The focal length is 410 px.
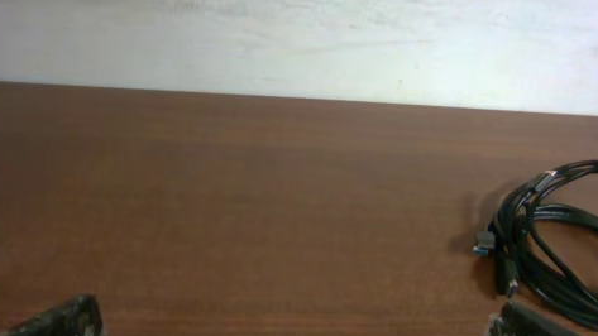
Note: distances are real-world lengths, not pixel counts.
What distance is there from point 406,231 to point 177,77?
0.42 meters

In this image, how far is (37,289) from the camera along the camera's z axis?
29.5 centimetres

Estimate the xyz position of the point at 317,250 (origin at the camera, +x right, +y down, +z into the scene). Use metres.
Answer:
(0.016, 0.069, 0.342)

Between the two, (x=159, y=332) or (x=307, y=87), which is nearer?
(x=159, y=332)

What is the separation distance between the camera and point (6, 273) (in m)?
0.31

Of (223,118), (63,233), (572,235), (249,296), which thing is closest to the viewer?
(249,296)

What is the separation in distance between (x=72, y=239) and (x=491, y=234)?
0.35 metres

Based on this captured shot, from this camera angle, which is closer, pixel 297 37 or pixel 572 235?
pixel 572 235

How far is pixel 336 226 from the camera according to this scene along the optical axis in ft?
1.21

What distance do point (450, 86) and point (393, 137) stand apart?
15.4 centimetres

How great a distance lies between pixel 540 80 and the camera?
1.939 feet

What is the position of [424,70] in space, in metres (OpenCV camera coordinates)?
(0.181, -0.142, 0.593)

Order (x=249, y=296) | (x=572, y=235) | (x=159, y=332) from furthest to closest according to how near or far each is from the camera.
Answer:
(x=572, y=235), (x=249, y=296), (x=159, y=332)

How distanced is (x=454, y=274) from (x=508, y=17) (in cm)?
39.9

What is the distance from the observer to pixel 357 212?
38.8cm

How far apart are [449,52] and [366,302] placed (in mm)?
418

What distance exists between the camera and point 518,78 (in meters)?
0.59

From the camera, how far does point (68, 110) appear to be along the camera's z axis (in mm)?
550

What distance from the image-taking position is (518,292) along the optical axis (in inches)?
12.21

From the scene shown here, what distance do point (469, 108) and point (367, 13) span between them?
0.21 m

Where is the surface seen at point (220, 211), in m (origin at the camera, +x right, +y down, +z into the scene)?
(-0.072, 0.040, 0.380)

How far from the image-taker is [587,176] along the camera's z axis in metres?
0.46

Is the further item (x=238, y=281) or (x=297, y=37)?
(x=297, y=37)
